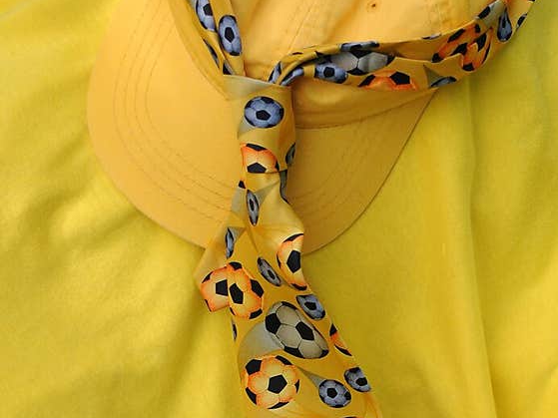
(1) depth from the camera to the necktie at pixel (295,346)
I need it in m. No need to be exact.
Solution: Depth: 1.24 m.
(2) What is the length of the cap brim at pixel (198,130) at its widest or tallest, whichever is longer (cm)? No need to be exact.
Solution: Roughly 17 cm at its longest.
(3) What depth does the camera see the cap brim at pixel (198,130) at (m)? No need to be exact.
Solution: That's 1.19 m.
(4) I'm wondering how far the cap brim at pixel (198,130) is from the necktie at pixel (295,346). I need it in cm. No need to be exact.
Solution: It comes to 14 cm.
